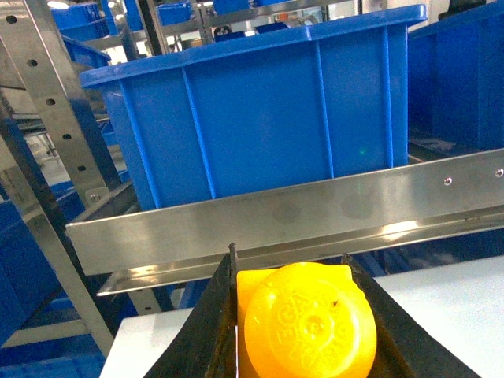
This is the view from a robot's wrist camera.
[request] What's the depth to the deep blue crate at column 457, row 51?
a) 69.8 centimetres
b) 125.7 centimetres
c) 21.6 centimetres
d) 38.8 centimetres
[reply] d)
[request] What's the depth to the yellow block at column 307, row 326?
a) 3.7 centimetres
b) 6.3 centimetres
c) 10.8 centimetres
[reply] b)
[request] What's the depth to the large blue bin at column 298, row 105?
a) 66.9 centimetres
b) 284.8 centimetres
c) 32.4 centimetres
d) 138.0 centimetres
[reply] c)
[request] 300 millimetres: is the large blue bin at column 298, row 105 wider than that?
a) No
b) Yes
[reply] a)
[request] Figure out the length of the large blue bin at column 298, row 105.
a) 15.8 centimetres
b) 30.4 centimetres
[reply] b)
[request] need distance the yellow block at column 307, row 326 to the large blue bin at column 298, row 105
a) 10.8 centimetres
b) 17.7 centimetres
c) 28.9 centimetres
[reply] c)
